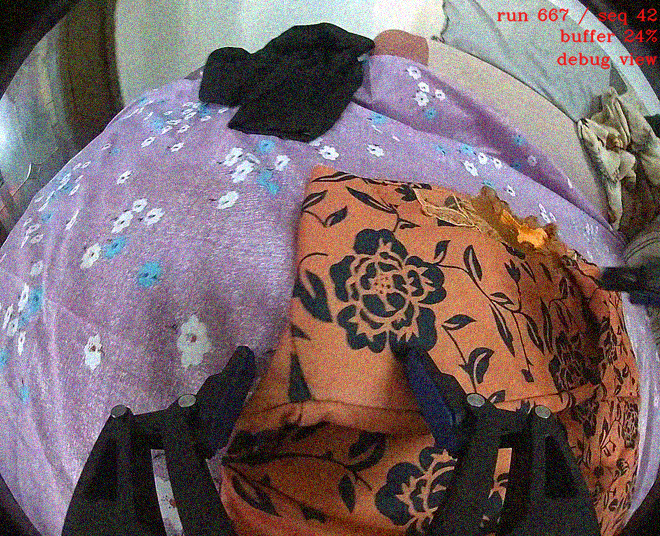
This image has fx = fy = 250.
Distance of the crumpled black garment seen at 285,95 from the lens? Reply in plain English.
Looks like 10.2 in.
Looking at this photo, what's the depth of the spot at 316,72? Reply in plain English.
It's roughly 11.1 in from the lens.
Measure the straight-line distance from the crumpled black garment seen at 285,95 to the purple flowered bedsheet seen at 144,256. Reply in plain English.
It's about 10.4 in.
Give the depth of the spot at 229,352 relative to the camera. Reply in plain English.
Maybe 4.7 in.
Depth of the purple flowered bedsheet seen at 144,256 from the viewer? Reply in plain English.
The purple flowered bedsheet seen at 144,256 sits about 5.7 in away.
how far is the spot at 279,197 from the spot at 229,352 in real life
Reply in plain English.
I'd say 5.0 in.
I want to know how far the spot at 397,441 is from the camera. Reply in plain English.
Roughly 4.0 in.
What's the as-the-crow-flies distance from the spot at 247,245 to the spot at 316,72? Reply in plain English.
Around 12.6 in, point to point.
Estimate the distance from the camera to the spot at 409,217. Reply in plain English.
The spot at 409,217 sits about 6.8 in away.
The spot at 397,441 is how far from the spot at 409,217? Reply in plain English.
They're about 5.7 in apart.
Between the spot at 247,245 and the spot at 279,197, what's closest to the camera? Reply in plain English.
The spot at 247,245.
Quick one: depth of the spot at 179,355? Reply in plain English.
4.4 in or so.
